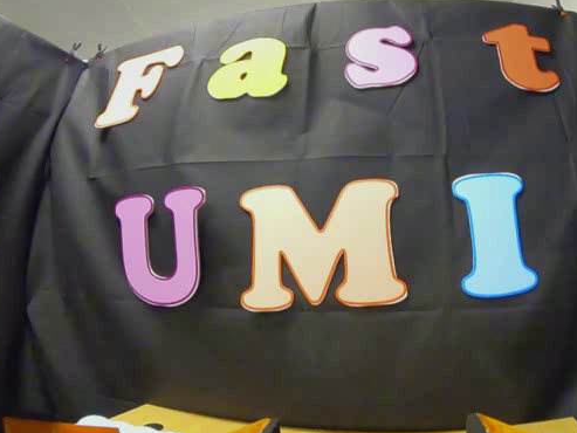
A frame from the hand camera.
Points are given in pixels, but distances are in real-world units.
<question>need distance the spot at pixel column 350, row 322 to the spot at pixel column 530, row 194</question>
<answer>As the crow flies, the spot at pixel column 350, row 322 to the spot at pixel column 530, row 194 is 52.6 cm.</answer>
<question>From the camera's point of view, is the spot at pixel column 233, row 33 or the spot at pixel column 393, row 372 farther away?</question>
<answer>Of the spot at pixel column 393, row 372 and the spot at pixel column 233, row 33, the one sitting further away is the spot at pixel column 233, row 33.</answer>
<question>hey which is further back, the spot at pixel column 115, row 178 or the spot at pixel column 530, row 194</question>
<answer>Looking at the spot at pixel column 115, row 178 and the spot at pixel column 530, row 194, the one further back is the spot at pixel column 115, row 178.</answer>
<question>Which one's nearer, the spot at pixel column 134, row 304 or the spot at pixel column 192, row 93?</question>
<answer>Of the two, the spot at pixel column 134, row 304 and the spot at pixel column 192, row 93, the one nearest the camera is the spot at pixel column 134, row 304.</answer>
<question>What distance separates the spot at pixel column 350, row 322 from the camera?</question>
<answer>The spot at pixel column 350, row 322 appears at a camera distance of 74.8 cm.</answer>
